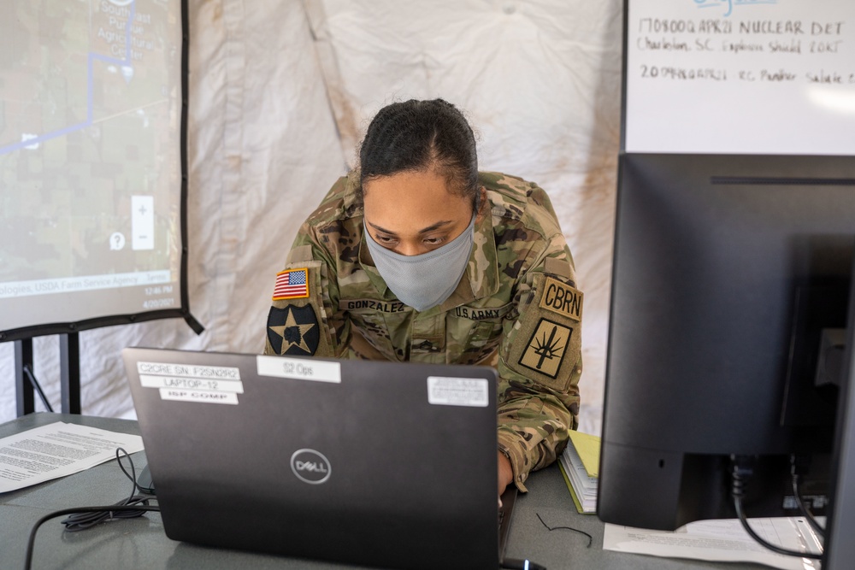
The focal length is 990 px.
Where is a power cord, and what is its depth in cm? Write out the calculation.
Position in the image: (737, 496)
Edges: (730, 458), (787, 555)
Apparent size = √((787 - 730)² + (555 - 458)²) = 113 px
Physical size ≈ 11.6 cm
Distance from the camera = focal length × physical size / apparent size = 990 × 11.6 / 113 = 101.6 cm
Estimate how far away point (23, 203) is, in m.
1.811
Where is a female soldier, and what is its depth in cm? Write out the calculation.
Position in the image: (443, 277)
Edges: (347, 178), (576, 424)
Apparent size = √((576 - 347)² + (424 - 178)²) = 336 px
Physical size ≈ 53.9 cm
Distance from the camera = focal length × physical size / apparent size = 990 × 53.9 / 336 = 158.8 cm
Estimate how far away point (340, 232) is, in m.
1.674
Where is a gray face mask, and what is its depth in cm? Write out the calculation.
Position in the image: (424, 269)
Edges: (382, 277), (468, 261)
Apparent size = √((468 - 382)² + (277 - 261)²) = 87 px
Physical size ≈ 13.3 cm
Distance from the camera = focal length × physical size / apparent size = 990 × 13.3 / 87 = 151.3 cm
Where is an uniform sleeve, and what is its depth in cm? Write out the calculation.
Position in the image: (541, 363)
Edges: (523, 489), (554, 235)
Apparent size = √((554 - 523)² + (489 - 235)²) = 256 px
Physical size ≈ 39.1 cm
Distance from the camera = focal length × physical size / apparent size = 990 × 39.1 / 256 = 151.2 cm
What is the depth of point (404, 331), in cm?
175.9
